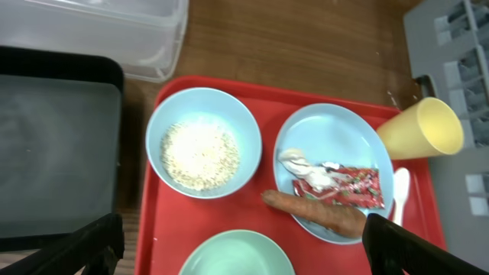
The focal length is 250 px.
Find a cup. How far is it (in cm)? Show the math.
Position in the image: (422, 134)
Edges: (408, 108), (433, 156)
Apparent size = √((433 - 408)² + (156 - 108)²) = 54 px
Real size ≈ 6.9 cm
Distance from the camera = focal length × real size / apparent size = 250 × 6.9 / 54 = 31.9 cm
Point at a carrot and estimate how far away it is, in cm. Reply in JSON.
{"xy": [340, 218], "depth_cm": 28.1}
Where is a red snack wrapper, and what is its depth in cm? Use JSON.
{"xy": [357, 192], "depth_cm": 33.3}
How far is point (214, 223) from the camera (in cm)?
28.1
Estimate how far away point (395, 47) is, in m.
0.468
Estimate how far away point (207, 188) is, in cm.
27.8
